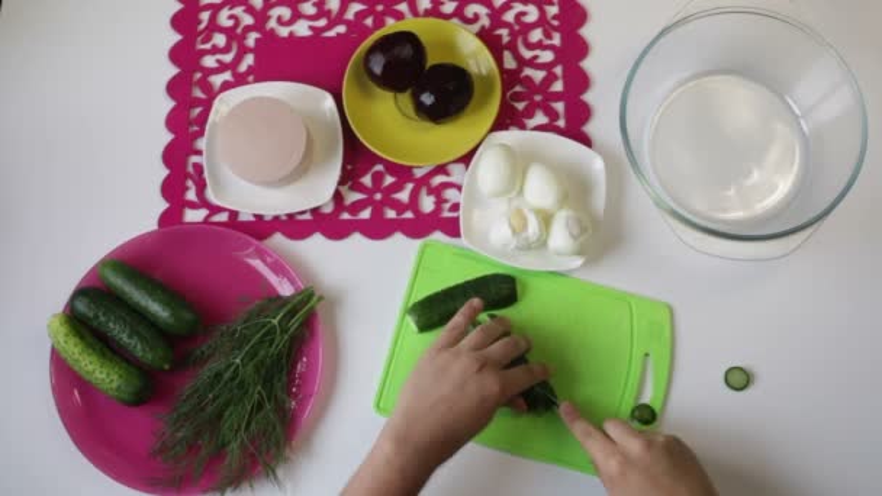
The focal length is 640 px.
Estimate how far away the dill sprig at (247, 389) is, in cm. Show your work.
Endpoints: (272, 297), (214, 491)
Physical span ≈ 27.1 cm
Span in the image = √((272 - 214)² + (491 - 297)²) = 202 px
Depth = focal length · physical span / span in the image = 640 · 27.1 / 202 = 85.9 cm
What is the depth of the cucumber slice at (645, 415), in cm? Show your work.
Endpoints: (630, 414), (657, 414)
Physical span ≈ 3.7 cm
Span in the image = 657 - 630 = 27 px
Depth = focal length · physical span / span in the image = 640 · 3.7 / 27 = 87.7 cm
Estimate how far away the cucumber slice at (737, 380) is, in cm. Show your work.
Endpoints: (723, 378), (751, 378)
Physical span ≈ 3.9 cm
Span in the image = 751 - 723 = 28 px
Depth = focal length · physical span / span in the image = 640 · 3.9 / 28 = 89.1 cm
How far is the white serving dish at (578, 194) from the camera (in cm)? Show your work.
Endpoints: (459, 202), (606, 202)
Physical span ≈ 20.8 cm
Span in the image = 606 - 459 = 147 px
Depth = focal length · physical span / span in the image = 640 · 20.8 / 147 = 90.6 cm
